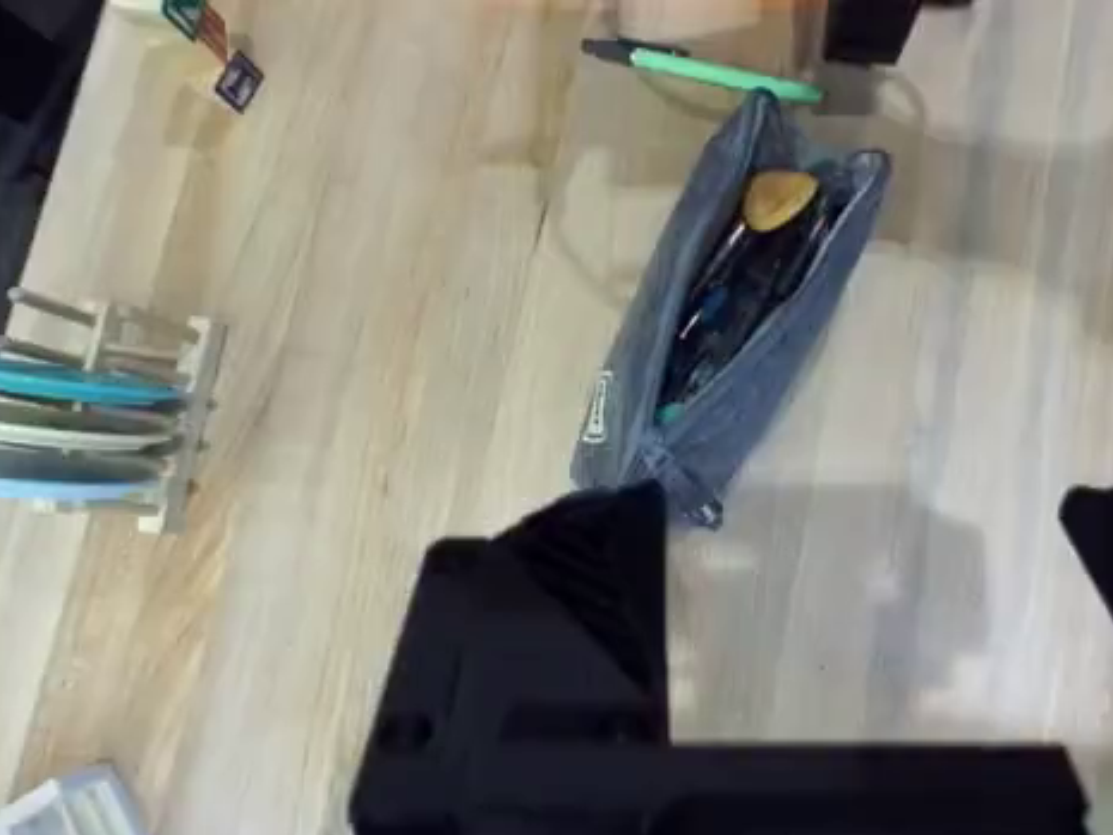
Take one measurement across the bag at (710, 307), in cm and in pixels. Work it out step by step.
Real size ≈ 8.7 cm
Opposite edges: (645, 275), (806, 355)
Size in the image = √((806 - 645)² + (355 - 275)²) = 180 px
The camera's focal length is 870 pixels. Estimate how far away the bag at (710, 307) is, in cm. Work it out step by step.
Depth = focal length × real size / size in the image = 870 × 8.7 / 180 = 42.0 cm
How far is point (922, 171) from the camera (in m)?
0.50
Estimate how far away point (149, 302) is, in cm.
52.9
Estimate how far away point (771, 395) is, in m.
0.43
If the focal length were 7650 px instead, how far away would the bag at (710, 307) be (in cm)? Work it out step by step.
Depth = focal length × real size / size in the image = 7650 × 8.7 / 180 = 369.8 cm
